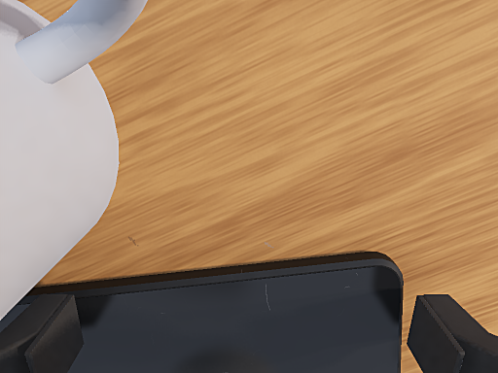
The in-plane displacement between the gripper axis and the spot at pixel (x=202, y=188) amounts to 14 mm to the left and 41 mm up.
To aim the arm at the spot at pixel (x=52, y=12), jog it 54 mm to the left and 93 mm up.
The spot at pixel (x=387, y=46) lies to the gripper's right.
